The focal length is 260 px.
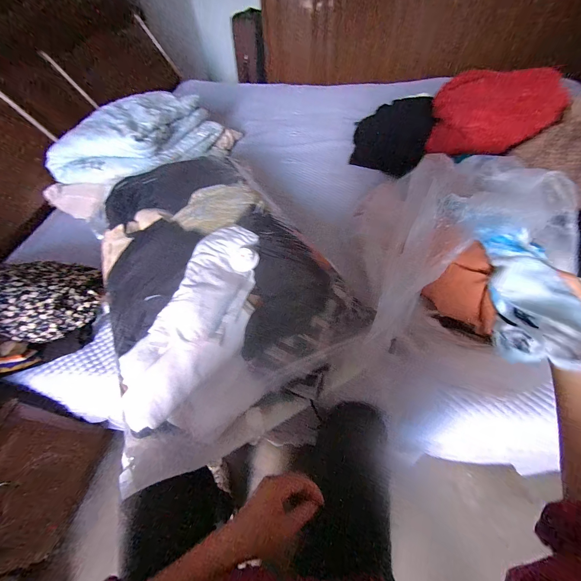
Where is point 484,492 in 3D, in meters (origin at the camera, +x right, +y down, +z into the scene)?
(0.551, 0.573, 0.739)

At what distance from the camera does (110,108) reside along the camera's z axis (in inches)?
33.68

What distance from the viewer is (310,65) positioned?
1767 mm

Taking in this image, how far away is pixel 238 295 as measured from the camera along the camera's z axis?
0.475 m

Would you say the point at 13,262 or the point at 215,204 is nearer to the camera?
the point at 215,204

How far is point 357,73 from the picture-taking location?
1751 millimetres

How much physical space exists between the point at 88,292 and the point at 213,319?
308 mm

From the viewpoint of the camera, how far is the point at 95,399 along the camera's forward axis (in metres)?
0.733

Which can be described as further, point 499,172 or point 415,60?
point 415,60

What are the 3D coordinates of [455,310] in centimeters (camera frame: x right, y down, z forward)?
(23.2, 2.8, 36.6)

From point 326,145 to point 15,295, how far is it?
1129mm

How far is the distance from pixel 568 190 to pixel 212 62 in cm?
270.7

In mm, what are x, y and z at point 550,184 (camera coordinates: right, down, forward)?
(451, -184, 450)

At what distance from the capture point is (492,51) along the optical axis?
4.868 feet

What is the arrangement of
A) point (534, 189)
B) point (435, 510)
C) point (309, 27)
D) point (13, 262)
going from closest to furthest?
point (534, 189) → point (13, 262) → point (435, 510) → point (309, 27)

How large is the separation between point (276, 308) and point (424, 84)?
4.450 ft

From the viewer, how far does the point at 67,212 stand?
0.851 m

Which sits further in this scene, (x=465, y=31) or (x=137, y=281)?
(x=465, y=31)

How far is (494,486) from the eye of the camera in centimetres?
73.1

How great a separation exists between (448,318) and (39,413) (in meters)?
0.923

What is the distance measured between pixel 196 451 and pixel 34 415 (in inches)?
19.72

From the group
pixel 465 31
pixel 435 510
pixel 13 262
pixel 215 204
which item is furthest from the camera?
pixel 465 31

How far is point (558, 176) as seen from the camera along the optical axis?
452 mm
